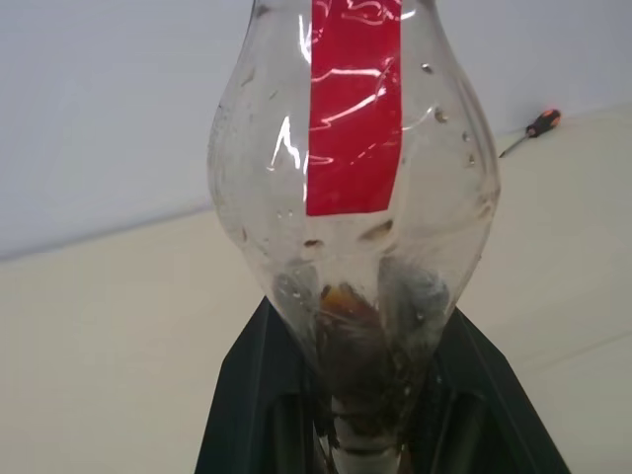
Give the depth of the surface at x=93, y=241 relative to the camera.
A) 499 mm
B) 2297 mm
C) 830 mm
D) 1381 mm
Answer: A
The surface at x=348, y=438 is how far from the camera?
A) 115 mm
B) 69 mm
C) 192 mm
D) 41 mm
Answer: B
Now determine: the surface at x=390, y=405 or the surface at x=163, y=214, which is farther from the camera?
A) the surface at x=390, y=405
B) the surface at x=163, y=214
Answer: B
How far is the surface at x=288, y=339 from the surface at x=93, y=241?
A) 991 mm
B) 515 mm
Answer: B
The surface at x=532, y=116: more than 400 mm from the lens or not?
A) Yes
B) No
Answer: A
Given 80 mm, is the surface at x=434, y=452 nearer the camera than that?
A) Yes
B) No
Answer: A
How far is it from the surface at x=163, y=214 over to the surface at x=348, y=438?
A) 242 mm
B) 474 mm
Answer: B
Kindly provide the distance between the surface at x=390, y=405 and the surface at x=434, y=452. Answer in mm.
Answer: 10 mm
